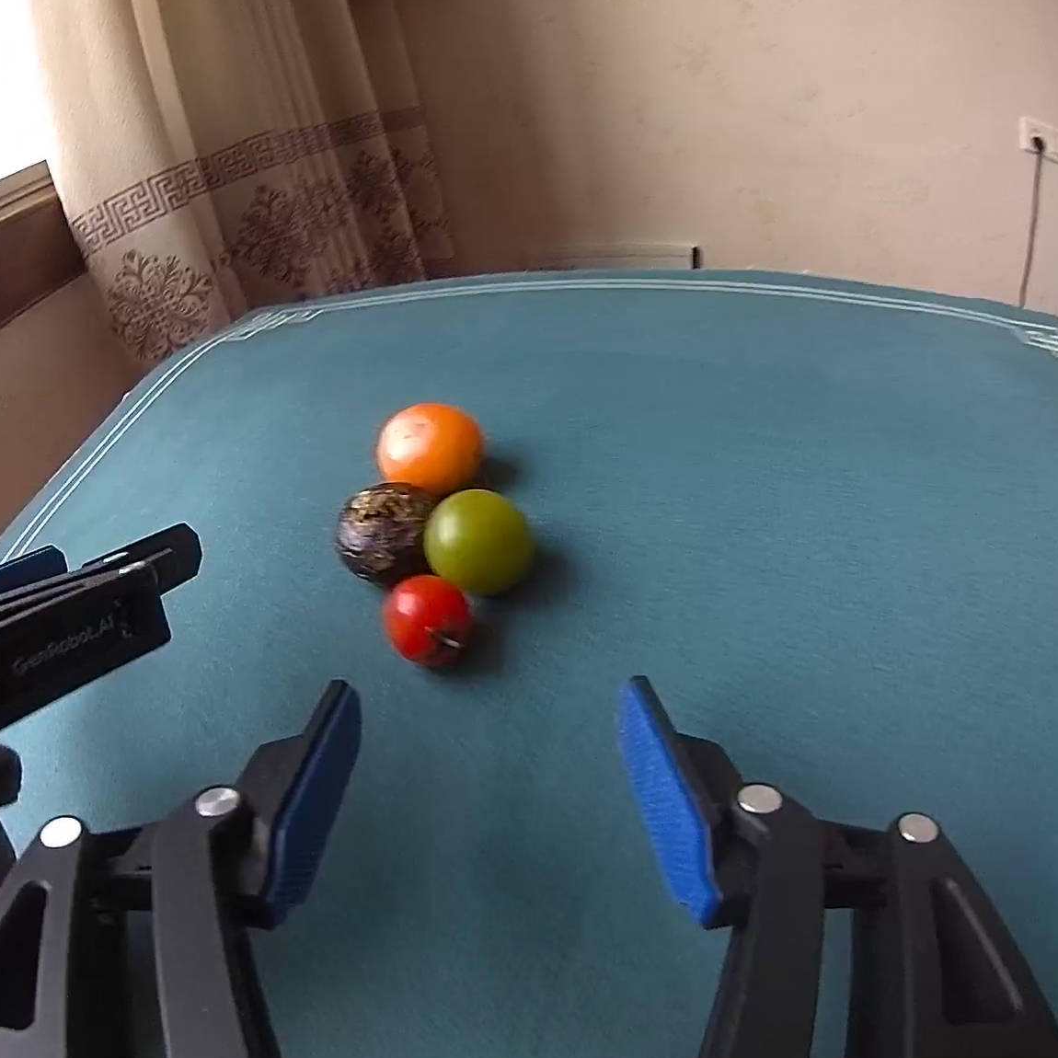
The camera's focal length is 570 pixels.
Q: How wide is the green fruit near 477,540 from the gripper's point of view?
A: 0.036 metres
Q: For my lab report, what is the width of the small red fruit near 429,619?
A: 0.028 metres
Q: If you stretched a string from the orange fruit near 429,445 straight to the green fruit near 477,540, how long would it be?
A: 0.054 metres
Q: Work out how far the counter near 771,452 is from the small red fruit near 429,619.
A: 0.155 metres
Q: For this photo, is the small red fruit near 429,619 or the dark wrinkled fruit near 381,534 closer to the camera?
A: The small red fruit
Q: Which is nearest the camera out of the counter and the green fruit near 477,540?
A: The green fruit
